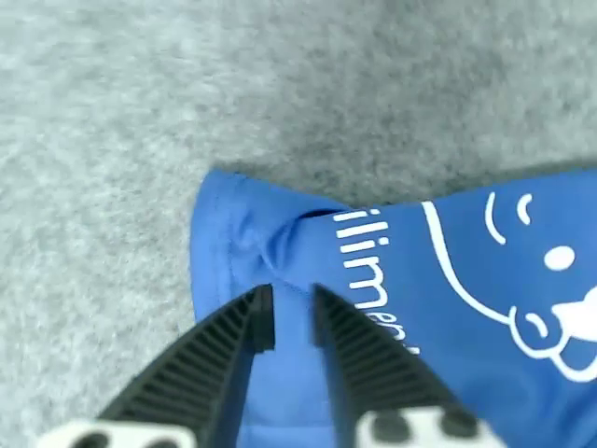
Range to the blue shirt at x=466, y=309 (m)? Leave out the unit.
0.171
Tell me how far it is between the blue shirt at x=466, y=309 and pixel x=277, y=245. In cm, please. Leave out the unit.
8.1
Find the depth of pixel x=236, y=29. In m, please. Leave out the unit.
0.166
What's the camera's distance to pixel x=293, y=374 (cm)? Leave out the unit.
18.8
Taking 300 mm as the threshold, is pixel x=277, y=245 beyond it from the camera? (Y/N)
N.
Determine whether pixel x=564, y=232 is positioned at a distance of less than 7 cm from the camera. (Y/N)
N.
